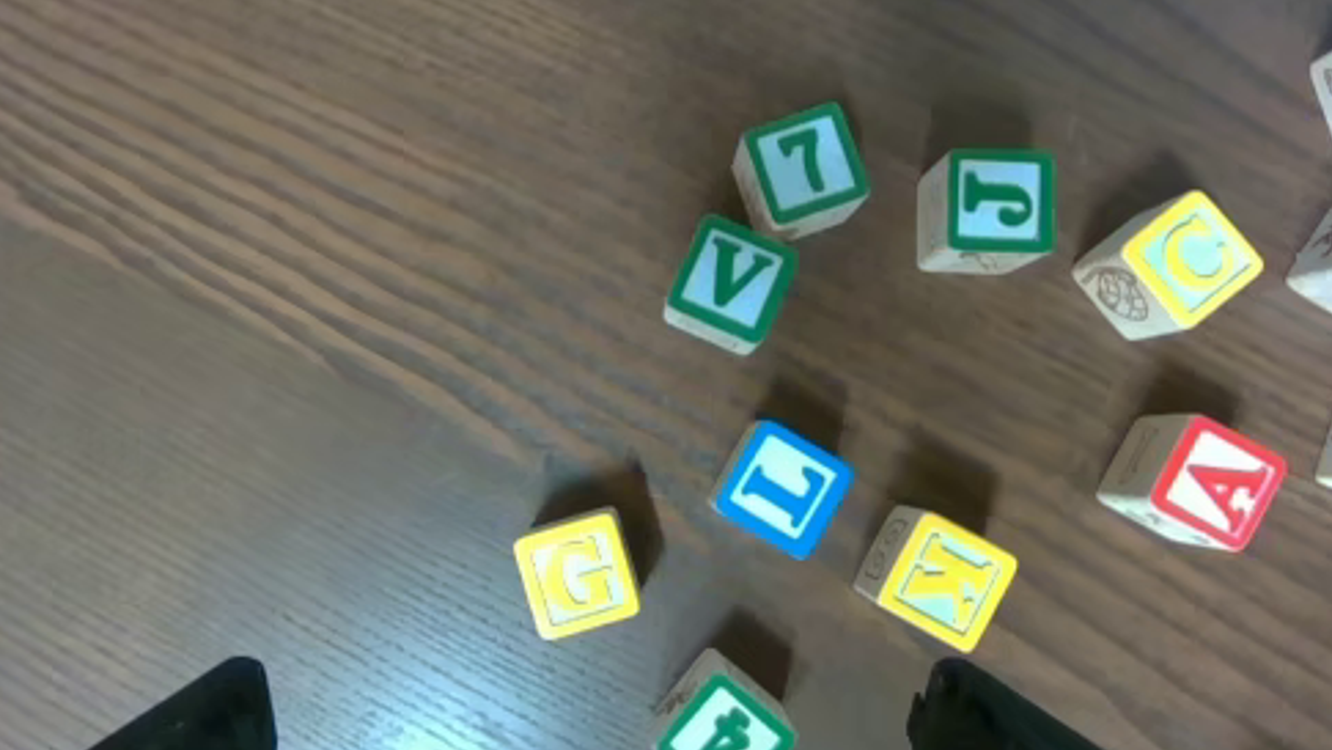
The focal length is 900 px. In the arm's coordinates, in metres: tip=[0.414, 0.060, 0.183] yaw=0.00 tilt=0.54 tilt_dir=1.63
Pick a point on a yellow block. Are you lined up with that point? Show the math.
Yellow block: pixel (575, 570)
Spot straight below the gripper: (601, 562)
Error right in the image ≈ -0.008 m
Error up in the image ≈ -0.002 m
Image right, in the arm's axes = (cos(yaw), sin(yaw)) = (cos(0.00), sin(0.00)) = (1.000, 0.000)
Image up, in the arm's axes = (-sin(yaw), cos(yaw)) = (0.000, 1.000)
Move = error right × image right + error up × image up = -0.008 × (1.000, 0.000) + (-0.002) × (0.000, 1.000) = (-0.008, -0.002) m
New position = tip + move = (0.414, 0.060) + (-0.008, -0.002) = (0.406, 0.058) m
Distance to move = √((-0.008)² + (-0.002)²) = 0.008 m
Lined up (within 0.02 m)? 0.008 < 0.02, so yes
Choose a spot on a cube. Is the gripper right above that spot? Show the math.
Cube: pixel (795, 163)
Spot straight below the gripper: (601, 562)
Error right in the image ≈ 0.055 m
Error up in the image ≈ 0.115 m
Image right, in the arm's axes = (cos(yaw), sin(yaw)) = (cos(0.00), sin(0.00)) = (1.000, 0.000)
Image up, in the arm's axes = (-sin(yaw), cos(yaw)) = (0.000, 1.000)
Move = error right × image right + error up × image up = 0.055 × (1.000, 0.000) + 0.115 × (0.000, 1.000) = (0.055, 0.115) m
New position = tip + move = (0.414, 0.060) + (0.055, 0.115) = (0.469, 0.175) m
Distance to move = √(0.055² + 0.115²) = 0.127 m
Lined up (within 0.02 m)? 0.127 ≥ 0.02, so no
